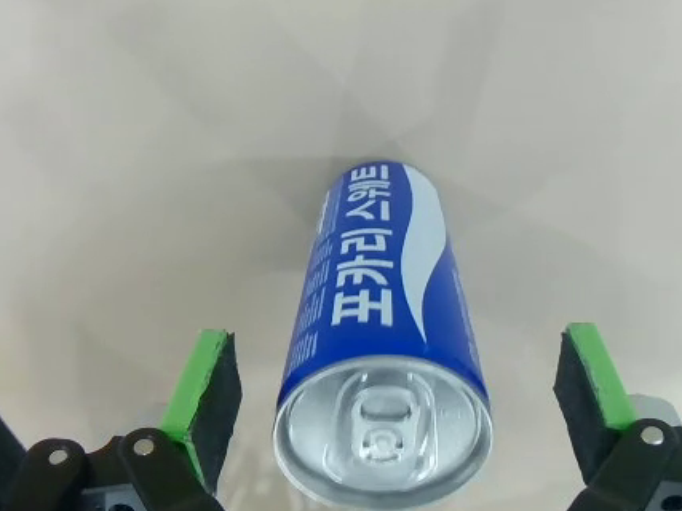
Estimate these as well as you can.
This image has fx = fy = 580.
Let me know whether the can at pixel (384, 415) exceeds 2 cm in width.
Yes

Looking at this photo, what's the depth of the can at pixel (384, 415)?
Approximately 126 mm

